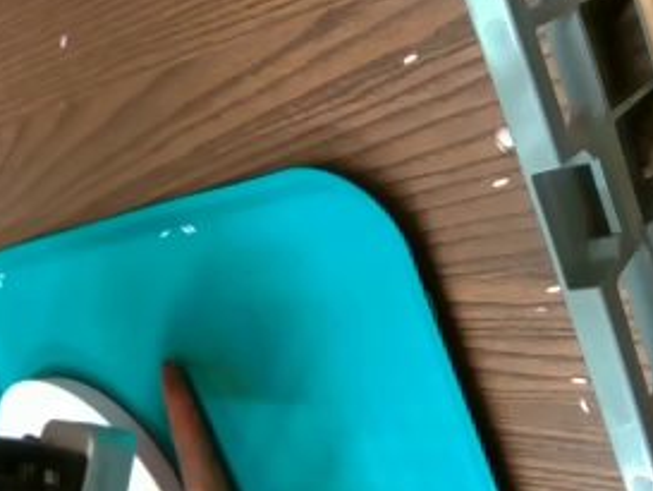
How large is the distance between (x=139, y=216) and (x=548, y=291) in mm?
216

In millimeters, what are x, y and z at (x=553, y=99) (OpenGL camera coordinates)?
(52, 33, -176)

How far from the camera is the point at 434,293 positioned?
333 mm

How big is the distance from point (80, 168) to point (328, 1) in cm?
19.8

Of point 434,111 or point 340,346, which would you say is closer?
point 434,111

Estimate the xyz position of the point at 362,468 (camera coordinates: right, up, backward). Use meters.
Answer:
(0.018, -0.112, -0.396)

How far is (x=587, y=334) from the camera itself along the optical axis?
7.32 inches

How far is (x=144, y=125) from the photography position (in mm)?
396

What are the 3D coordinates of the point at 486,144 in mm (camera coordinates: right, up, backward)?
(61, 38, -294)

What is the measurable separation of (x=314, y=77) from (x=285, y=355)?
0.475ft

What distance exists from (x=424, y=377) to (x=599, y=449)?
0.078 m

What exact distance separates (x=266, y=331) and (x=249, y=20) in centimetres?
15.5

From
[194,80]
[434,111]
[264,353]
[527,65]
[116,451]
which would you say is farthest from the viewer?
[264,353]

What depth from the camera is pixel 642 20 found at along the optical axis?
0.742 ft

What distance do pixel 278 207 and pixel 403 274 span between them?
2.70 inches

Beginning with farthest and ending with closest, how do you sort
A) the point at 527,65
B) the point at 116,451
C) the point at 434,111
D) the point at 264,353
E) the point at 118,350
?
the point at 118,350
the point at 264,353
the point at 116,451
the point at 434,111
the point at 527,65

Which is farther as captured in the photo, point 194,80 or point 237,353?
point 237,353

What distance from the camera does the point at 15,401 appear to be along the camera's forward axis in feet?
1.775

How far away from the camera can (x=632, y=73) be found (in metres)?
0.239

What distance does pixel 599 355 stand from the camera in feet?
0.613

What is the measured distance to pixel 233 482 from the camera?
18.09 inches

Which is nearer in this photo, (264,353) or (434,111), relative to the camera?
(434,111)

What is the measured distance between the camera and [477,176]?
0.988ft
